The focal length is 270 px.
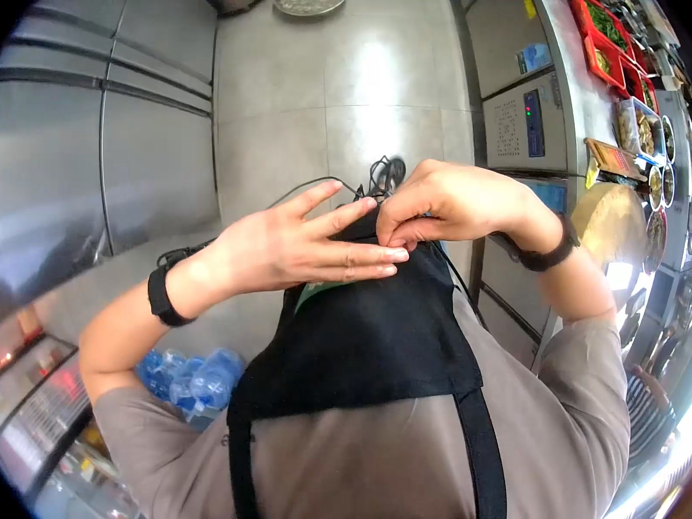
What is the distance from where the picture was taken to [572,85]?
1.461ft

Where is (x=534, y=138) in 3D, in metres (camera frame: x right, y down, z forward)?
(0.695, -0.450, 0.726)

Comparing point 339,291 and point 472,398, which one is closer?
point 472,398

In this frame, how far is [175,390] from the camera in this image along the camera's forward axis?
1.41 metres

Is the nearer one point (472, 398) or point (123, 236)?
point (472, 398)

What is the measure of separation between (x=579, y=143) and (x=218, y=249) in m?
0.91

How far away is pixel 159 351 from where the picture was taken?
5.796ft

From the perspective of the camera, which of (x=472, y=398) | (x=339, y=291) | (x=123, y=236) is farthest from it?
(x=123, y=236)

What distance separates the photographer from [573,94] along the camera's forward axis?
0.46m

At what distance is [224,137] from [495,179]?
1.54 metres

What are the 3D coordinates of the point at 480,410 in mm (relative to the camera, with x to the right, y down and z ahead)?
(99, 112, 155)

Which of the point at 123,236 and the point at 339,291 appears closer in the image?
the point at 339,291

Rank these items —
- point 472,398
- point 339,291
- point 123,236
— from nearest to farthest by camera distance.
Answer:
point 472,398 → point 339,291 → point 123,236

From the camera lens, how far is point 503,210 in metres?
0.18

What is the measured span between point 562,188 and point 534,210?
2.454ft

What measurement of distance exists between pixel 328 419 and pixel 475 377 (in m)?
0.12

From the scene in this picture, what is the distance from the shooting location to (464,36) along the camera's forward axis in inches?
41.12

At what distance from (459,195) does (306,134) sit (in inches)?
52.63

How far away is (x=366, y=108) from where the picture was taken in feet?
4.11

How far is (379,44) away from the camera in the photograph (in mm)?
1153

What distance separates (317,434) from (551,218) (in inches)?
10.55

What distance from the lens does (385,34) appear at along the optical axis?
44.23 inches

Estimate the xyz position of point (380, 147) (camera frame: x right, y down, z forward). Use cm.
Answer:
(17.4, -57.5, 128.0)
